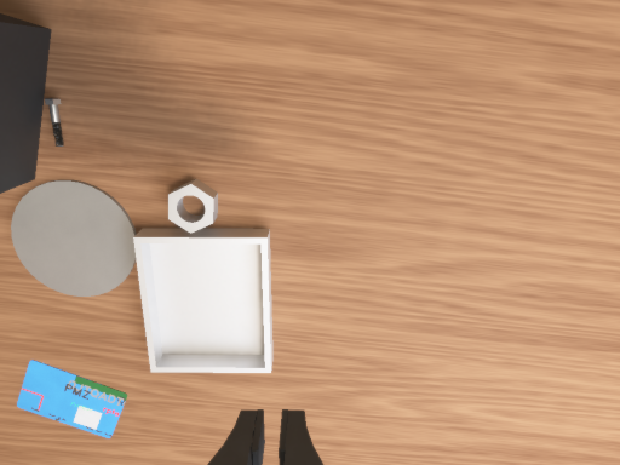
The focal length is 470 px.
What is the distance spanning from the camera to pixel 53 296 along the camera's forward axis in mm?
379

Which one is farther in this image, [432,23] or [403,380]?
[403,380]

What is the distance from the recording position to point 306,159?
13.42 inches

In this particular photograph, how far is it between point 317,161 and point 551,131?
0.547 ft

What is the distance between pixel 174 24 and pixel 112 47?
0.05 metres

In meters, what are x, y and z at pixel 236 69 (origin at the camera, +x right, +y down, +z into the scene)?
(-0.050, -0.111, 0.321)

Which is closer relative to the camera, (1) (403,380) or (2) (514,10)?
(2) (514,10)

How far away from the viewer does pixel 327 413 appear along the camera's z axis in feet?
1.37

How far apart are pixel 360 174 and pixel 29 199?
24.5cm

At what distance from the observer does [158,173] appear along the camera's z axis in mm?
345

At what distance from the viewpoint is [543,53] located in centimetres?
31.6

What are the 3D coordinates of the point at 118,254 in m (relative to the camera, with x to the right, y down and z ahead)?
(-0.148, 0.017, 0.362)

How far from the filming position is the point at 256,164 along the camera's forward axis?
34.2 cm

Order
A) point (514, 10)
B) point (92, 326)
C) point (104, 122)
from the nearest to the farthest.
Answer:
point (514, 10) < point (104, 122) < point (92, 326)

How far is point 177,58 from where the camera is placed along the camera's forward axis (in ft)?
1.04

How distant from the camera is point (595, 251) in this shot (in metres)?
0.36

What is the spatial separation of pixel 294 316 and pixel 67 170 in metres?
0.20
